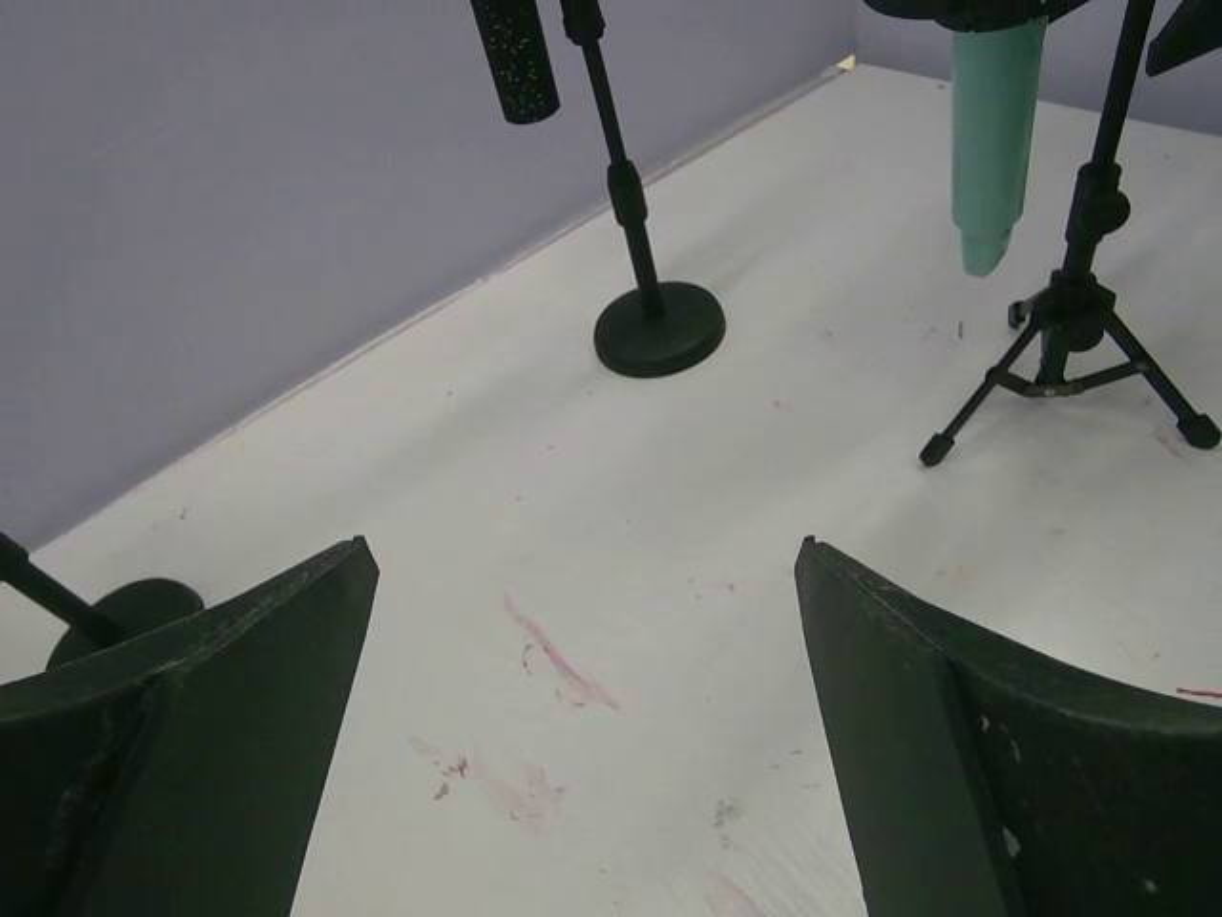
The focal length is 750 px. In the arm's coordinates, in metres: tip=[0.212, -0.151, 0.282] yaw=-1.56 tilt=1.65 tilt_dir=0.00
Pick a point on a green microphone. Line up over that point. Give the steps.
Green microphone: pixel (995, 90)
Spot straight below the gripper: (741, 912)
Offset right in the image ≈ 0.157 m
Offset up in the image ≈ 0.229 m
Image right, in the arm's axes = (cos(yaw), sin(yaw)) = (cos(-1.56), sin(-1.56)) = (0.011, -1.000)
Image up, in the arm's axes = (-sin(yaw), cos(yaw)) = (1.000, 0.011)
Move = offset right × image right + offset up × image up = 0.157 × (0.011, -1.000) + 0.229 × (1.000, 0.011) = (0.231, -0.154) m
Target = tip + move = (0.212, -0.151) + (0.231, -0.154) = (0.443, -0.305) m
Distance to move = √(0.231² + (-0.154)²) = 0.278 m
Lined up to begin with (within 0.02 m)? 0.278 ≥ 0.02, so no
